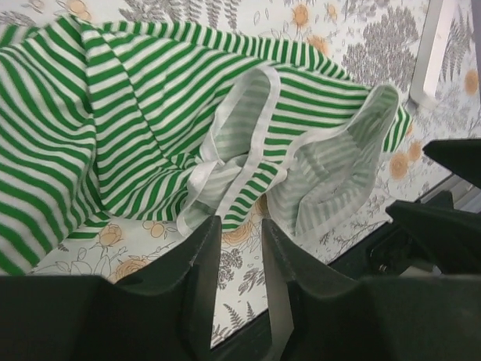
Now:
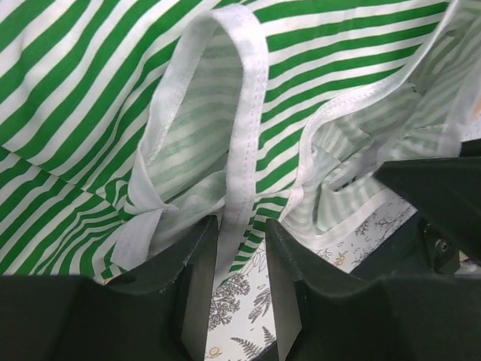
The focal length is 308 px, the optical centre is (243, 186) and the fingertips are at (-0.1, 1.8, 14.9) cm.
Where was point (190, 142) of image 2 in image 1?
[229, 138]
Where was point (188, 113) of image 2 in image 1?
[230, 123]
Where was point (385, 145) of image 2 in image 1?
[340, 179]
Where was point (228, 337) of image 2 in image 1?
[222, 303]
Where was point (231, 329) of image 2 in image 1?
[225, 295]
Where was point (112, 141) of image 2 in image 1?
[188, 130]
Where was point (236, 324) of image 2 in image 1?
[229, 292]
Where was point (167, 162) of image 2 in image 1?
[218, 144]
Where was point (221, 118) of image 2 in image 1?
[245, 131]
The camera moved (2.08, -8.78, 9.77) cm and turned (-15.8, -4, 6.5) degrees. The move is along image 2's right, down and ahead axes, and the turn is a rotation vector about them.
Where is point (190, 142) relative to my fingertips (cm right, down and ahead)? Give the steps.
In image 1: (229, 138)
Lens distortion: small
With the camera's turn undone = (229, 138) rotated by (15.8, 4, -6.5) degrees = (239, 46)
Shift in y = 46 - 142 = -96 px
Pixels from centre = 46 - 186 = -140 px
Depth = (focal length * move down - pixels from centre * move ahead) / shift = (308 * (-8.78) - (-140) * 9.77) / (-96) = (-2704.24 - (-1367.8)) / (-96) = -1336.44 / (-96) = 13.9 cm
Right of the camera = (x - centre x) * depth / focal length = (190 - 243) * 13.9 / 308 = -2.4 cm
Down from the camera = (y - centre y) * depth / focal length = (142 - 186) * 13.9 / 308 = -2.0 cm
From the fingertips = (right, down, depth) - fingertips = (-2.4, -2.0, 13.9) - (-0.1, 1.8, 14.9) = (-2.3, -3.8, -1.0) cm
Would the fingertips close on that exact spot? no
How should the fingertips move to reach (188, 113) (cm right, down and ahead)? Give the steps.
In image 1: (230, 123)
Lens distortion: small
With the camera's turn undone = (230, 123) rotated by (15.8, 4, -6.5) degrees = (238, 28)
Shift in y = 28 - 113 = -85 px
Pixels from centre = 28 - 186 = -158 px
Depth = (focal length * move down - pixels from centre * move ahead) / shift = (308 * (-8.78) - (-158) * 9.77) / (-85) = (-2704.24 - (-1543.66)) / (-85) = -1160.58 / (-85) = 13.7 cm
Right of the camera = (x - centre x) * depth / focal length = (188 - 243) * 13.7 / 308 = -2.4 cm
Down from the camera = (y - centre y) * depth / focal length = (113 - 186) * 13.7 / 308 = -3.2 cm
From the fingertips = (right, down, depth) - fingertips = (-2.4, -3.2, 13.7) - (-0.1, 1.8, 14.9) = (-2.3, -5.0, -1.2) cm
Would the fingertips close on that exact spot? no
